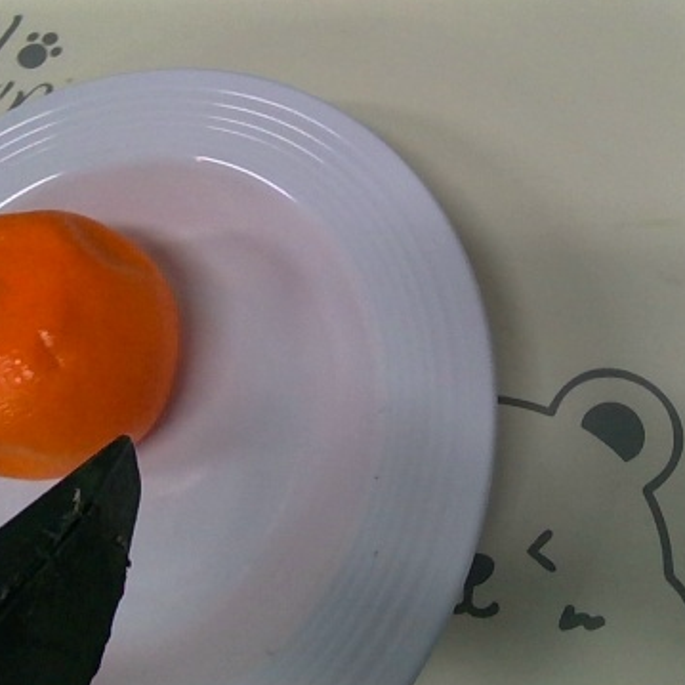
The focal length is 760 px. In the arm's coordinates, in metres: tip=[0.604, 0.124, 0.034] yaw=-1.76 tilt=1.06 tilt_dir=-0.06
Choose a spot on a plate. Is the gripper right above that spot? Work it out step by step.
Plate: at (317, 460)
Going straight down, the gripper lands at: (495, 586)
Gap right in the picture ≈ -0.047 m
Gap up in the picture ≈ 0.034 m
Picture right, in the arm's axes = (cos(yaw), sin(yaw)) = (cos(-1.76), sin(-1.76)) = (-0.188, -0.982)
Picture up, in the arm's axes = (-sin(yaw), cos(yaw)) = (0.982, -0.188)
Move = gap right × picture right + gap up × picture up = -0.047 × (-0.188, -0.982) + 0.034 × (0.982, -0.188) = (0.042, 0.040) m
New position = tip + move = (0.604, 0.124) + (0.042, 0.040) = (0.646, 0.164) m
Length of the move = √(0.042² + 0.040²) = 0.058 m
Lined up (within 0.02 m)? 0.058 ≥ 0.02, so no
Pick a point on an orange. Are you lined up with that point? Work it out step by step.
Orange: at (41, 355)
Going straight down, the gripper lands at: (495, 586)
Gap right in the picture ≈ -0.101 m
Gap up in the picture ≈ 0.045 m
Picture right, in the arm's axes = (cos(yaw), sin(yaw)) = (cos(-1.76), sin(-1.76)) = (-0.188, -0.982)
Picture up, in the arm's axes = (-sin(yaw), cos(yaw)) = (0.982, -0.188)
Move = gap right × picture right + gap up × picture up = -0.101 × (-0.188, -0.982) + 0.045 × (0.982, -0.188) = (0.063, 0.091) m
New position = tip + move = (0.604, 0.124) + (0.063, 0.091) = (0.667, 0.215) m
Length of the move = √(0.063² + 0.091²) = 0.111 m
Lined up (within 0.02 m)? 0.111 ≥ 0.02, so no
